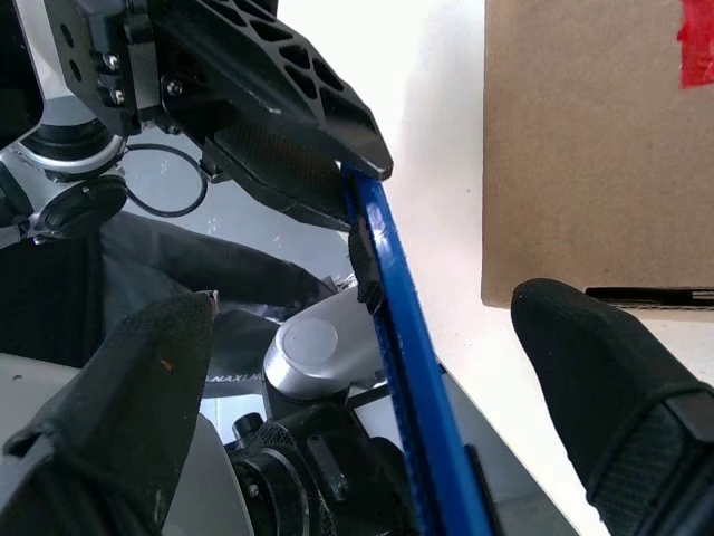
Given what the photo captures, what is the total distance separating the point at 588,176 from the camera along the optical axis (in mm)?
120

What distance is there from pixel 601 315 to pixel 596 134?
6.9cm

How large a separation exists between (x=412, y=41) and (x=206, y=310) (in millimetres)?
237

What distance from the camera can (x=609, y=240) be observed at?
11.6 cm

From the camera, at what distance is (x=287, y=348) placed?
15.90 inches

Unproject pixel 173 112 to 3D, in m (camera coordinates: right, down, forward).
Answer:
(-0.050, -0.044, 0.126)

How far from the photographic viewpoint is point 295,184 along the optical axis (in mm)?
119

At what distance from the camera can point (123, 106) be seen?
0.122 m

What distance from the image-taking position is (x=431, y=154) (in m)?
0.245

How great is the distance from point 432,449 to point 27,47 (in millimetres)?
160

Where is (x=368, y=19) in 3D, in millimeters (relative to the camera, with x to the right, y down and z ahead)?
(15, -166, 295)

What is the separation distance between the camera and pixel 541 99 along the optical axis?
0.427 ft

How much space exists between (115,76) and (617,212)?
0.454 feet

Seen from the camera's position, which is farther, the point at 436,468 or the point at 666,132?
the point at 666,132

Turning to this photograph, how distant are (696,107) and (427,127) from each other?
0.513 ft

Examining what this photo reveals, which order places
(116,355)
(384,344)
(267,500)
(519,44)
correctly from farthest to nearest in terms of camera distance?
1. (267,500)
2. (519,44)
3. (384,344)
4. (116,355)

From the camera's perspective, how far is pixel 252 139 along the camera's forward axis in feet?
0.411

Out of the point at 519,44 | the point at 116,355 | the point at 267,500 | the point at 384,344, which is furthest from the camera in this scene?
the point at 267,500

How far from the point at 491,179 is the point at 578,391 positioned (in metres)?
0.082

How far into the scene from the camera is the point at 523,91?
134 mm

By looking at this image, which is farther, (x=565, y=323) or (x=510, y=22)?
(x=510, y=22)

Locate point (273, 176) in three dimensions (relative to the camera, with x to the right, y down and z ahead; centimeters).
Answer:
(-2.0, -2.4, 11.9)

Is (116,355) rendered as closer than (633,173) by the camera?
Yes
